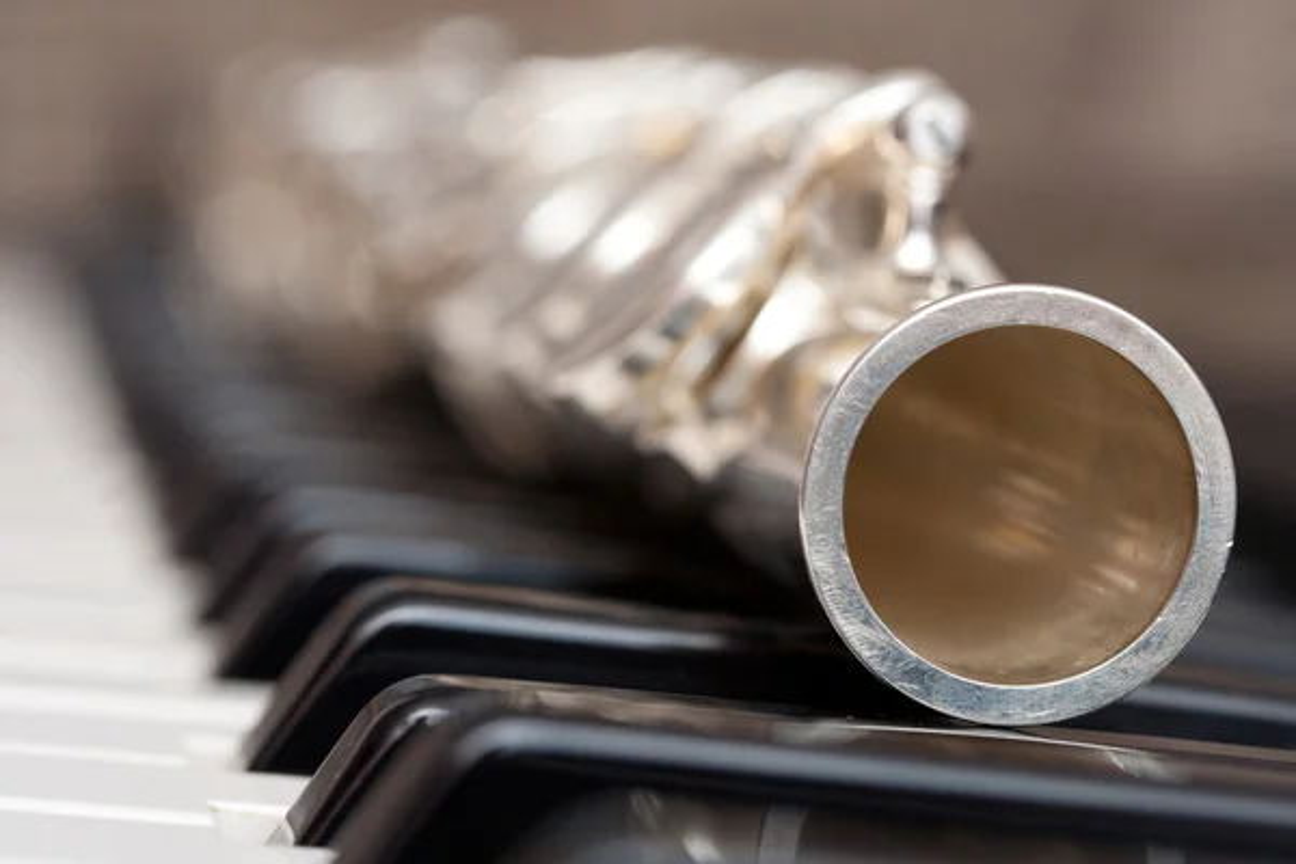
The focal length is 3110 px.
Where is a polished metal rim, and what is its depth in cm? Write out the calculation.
Pixel: (832, 493)
Edges: (910, 696), (1117, 312)
Apparent span = sqrt((1117 - 910)^2 + (696 - 312)^2) = 436 px
Physical span ≈ 2.3 cm
Depth = focal length * physical span / apparent span = 3110 * 2.3 / 436 = 16.4 cm
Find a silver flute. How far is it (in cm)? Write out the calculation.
Pixel: (778, 351)
Edges: (286, 100), (1219, 575)
Apparent span = sqrt((1219 - 286)^2 + (575 - 100)^2) = 1047 px
Physical span ≈ 6.4 cm
Depth = focal length * physical span / apparent span = 3110 * 6.4 / 1047 = 19.0 cm
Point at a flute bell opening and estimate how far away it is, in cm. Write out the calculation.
Pixel: (1020, 504)
Edges: (934, 664), (1102, 348)
Apparent span = sqrt((1102 - 934)^2 + (664 - 348)^2) = 358 px
Physical span ≈ 2.0 cm
Depth = focal length * physical span / apparent span = 3110 * 2.0 / 358 = 17.4 cm
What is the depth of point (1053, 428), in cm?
17.9
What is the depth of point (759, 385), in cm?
18.6
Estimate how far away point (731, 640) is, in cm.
18.6
